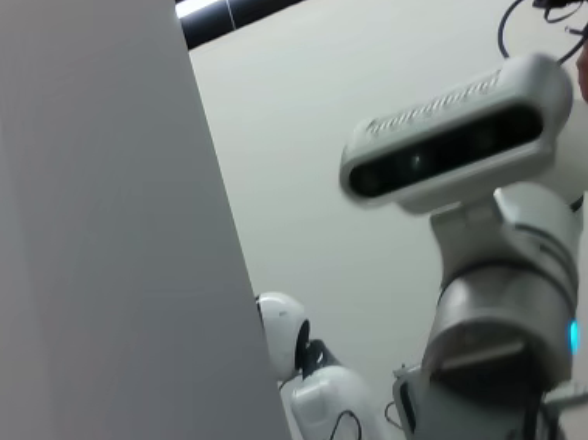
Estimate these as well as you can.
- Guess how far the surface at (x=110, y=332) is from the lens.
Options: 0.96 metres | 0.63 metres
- 0.96 metres
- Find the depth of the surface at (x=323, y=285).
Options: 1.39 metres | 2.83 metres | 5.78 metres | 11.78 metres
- 2.83 metres
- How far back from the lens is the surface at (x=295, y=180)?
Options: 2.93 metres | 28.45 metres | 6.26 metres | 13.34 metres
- 2.93 metres
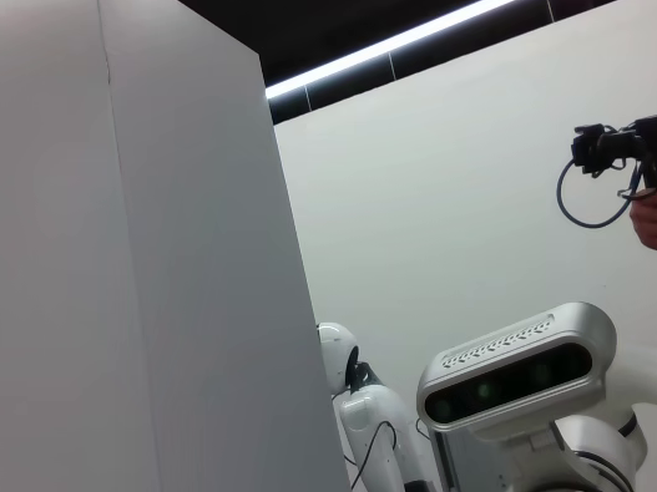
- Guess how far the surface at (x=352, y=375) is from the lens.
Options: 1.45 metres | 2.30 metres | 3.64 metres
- 2.30 metres
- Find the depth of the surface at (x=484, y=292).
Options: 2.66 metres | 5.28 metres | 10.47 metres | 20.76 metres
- 2.66 metres
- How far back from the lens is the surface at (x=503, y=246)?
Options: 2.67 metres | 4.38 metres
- 2.67 metres
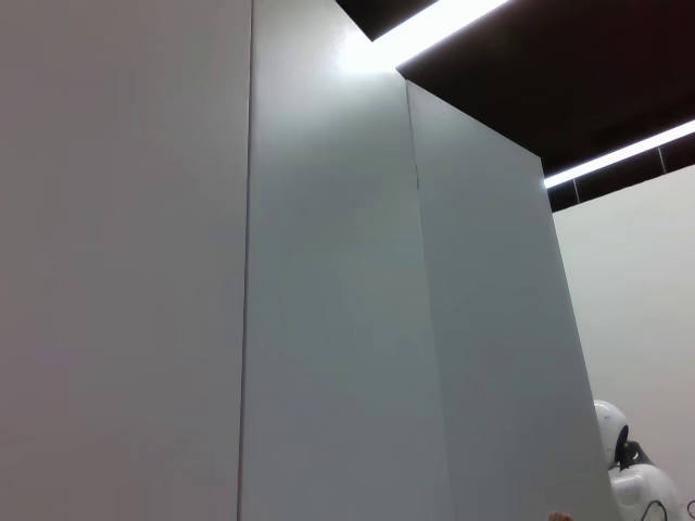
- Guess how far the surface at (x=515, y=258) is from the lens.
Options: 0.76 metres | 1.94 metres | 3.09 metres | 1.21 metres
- 1.21 metres
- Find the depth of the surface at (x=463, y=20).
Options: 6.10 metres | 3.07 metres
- 3.07 metres
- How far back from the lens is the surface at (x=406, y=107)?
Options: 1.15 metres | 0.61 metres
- 1.15 metres
